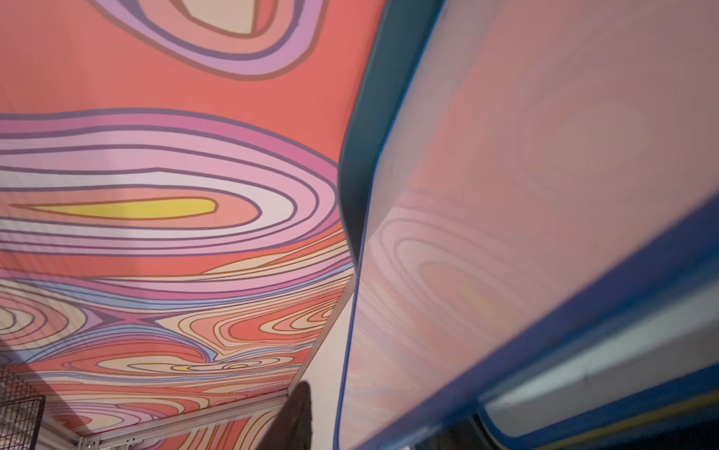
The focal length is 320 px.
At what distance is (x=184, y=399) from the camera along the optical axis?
2.493 feet

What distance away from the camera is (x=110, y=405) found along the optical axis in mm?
676

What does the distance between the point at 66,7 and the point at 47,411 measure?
28.85 inches

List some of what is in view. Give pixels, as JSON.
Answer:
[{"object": "blue-rimmed board", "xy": [575, 127]}]

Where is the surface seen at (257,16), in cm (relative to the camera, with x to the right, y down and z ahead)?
(-6.5, -12.4, 20.5)

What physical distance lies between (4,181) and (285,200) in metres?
0.211

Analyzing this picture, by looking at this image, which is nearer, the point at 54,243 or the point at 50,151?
the point at 50,151

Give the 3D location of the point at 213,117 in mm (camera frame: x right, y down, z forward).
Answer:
(-112, -78, 252)

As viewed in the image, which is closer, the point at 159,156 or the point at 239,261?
the point at 159,156

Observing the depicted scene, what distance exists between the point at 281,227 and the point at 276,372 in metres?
0.538

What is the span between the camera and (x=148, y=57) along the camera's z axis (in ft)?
0.685

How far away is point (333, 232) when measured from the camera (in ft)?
1.325

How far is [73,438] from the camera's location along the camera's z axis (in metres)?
0.718

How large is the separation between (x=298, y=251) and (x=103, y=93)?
24.7cm

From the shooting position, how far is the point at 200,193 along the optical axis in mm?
309

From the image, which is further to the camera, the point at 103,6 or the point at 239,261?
the point at 239,261

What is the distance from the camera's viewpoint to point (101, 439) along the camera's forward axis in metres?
0.765

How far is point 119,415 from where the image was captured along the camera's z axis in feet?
2.375
